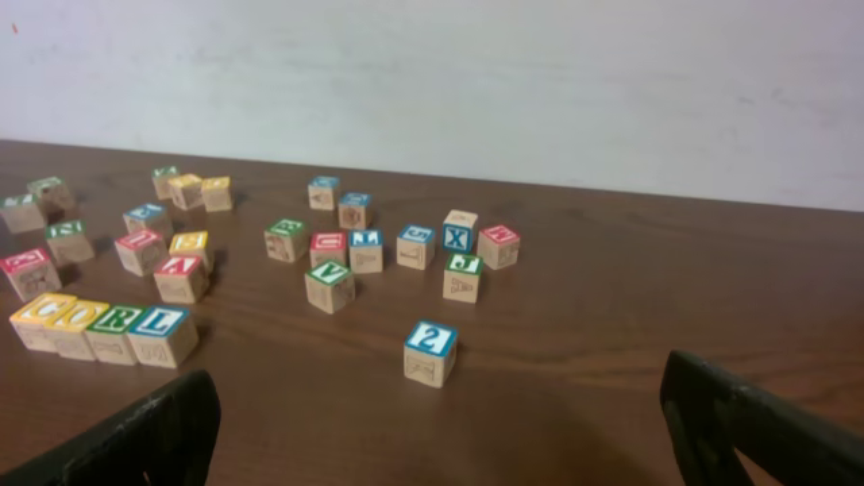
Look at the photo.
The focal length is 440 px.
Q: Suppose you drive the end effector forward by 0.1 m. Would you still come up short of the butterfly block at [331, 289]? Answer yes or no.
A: Yes.
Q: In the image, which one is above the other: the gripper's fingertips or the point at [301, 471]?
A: The gripper's fingertips.
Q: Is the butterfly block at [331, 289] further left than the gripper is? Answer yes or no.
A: Yes.
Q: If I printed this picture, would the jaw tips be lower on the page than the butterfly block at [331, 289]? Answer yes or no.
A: Yes.
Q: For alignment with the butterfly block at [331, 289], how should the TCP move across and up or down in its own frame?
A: 0.080 m left / 0.113 m down.
